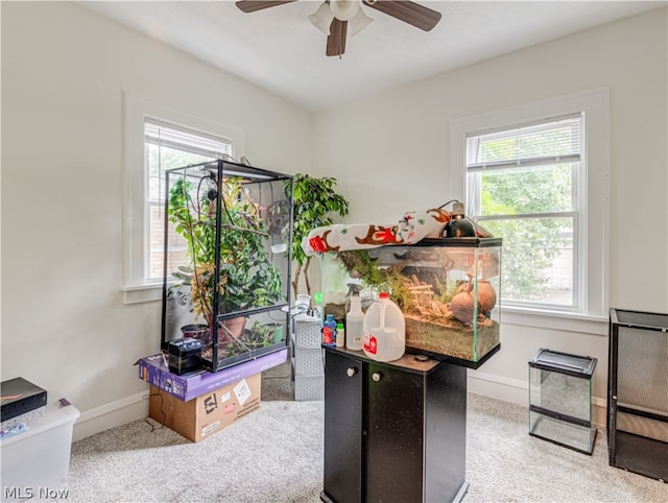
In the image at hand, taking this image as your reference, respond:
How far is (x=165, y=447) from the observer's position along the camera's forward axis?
2002 mm

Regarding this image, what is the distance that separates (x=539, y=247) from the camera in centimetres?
250

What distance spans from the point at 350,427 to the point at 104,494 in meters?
1.27

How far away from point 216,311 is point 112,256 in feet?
2.62

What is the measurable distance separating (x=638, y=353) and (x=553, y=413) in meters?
0.60

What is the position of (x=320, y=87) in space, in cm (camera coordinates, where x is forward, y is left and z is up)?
(314, 12, 154)

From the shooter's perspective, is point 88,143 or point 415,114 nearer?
point 88,143

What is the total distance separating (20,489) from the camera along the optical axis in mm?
1518

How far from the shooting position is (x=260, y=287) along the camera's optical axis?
7.84ft

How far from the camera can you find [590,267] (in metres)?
2.27

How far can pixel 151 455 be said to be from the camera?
192 centimetres

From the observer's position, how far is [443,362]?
1359 mm

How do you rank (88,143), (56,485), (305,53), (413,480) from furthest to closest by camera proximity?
(305,53)
(88,143)
(56,485)
(413,480)

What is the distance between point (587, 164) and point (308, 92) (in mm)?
2392

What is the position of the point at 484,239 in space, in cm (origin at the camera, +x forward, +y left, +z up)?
(130, -58, 5)

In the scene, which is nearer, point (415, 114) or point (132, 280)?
point (132, 280)

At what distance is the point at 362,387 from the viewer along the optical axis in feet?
4.60

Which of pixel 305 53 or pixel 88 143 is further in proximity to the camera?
pixel 305 53

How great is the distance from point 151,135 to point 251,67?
3.28 feet

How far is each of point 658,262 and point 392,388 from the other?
77.2 inches

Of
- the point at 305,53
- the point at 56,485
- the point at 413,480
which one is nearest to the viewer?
the point at 413,480

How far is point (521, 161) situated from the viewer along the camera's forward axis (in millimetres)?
2533

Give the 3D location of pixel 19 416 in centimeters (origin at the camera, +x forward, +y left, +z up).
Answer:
(154, 145, -76)
